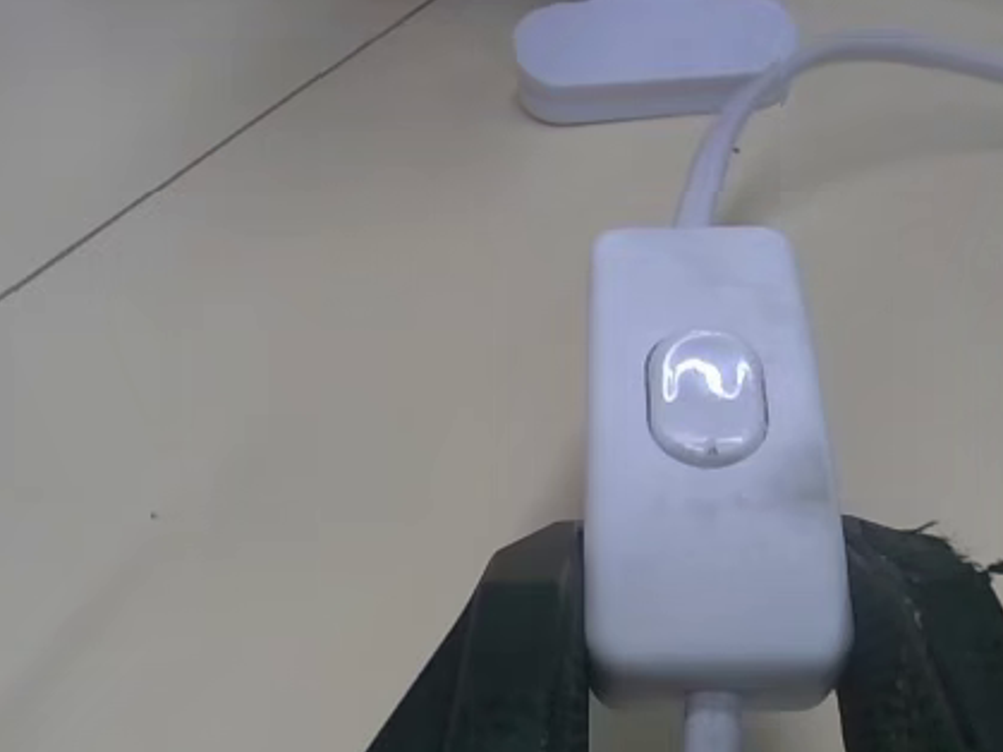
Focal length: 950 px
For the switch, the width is 2.2 centimeters.
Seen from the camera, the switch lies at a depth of 8.6 centimeters.
